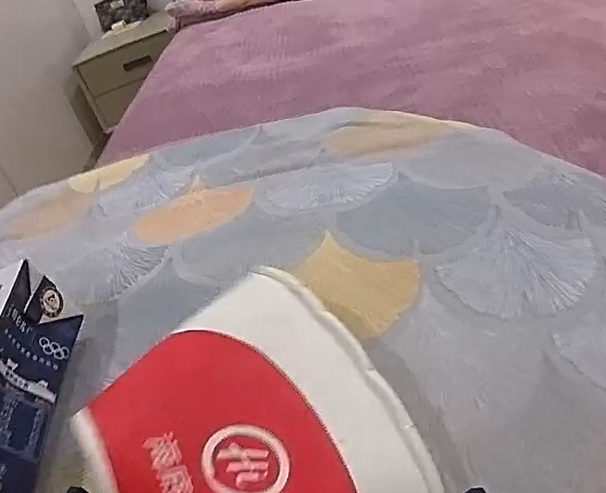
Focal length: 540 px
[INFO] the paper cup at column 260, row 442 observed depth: 113 mm
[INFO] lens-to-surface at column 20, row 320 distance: 173 mm
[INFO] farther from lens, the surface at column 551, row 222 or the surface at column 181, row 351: the surface at column 551, row 222
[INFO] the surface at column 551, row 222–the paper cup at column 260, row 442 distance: 134 mm
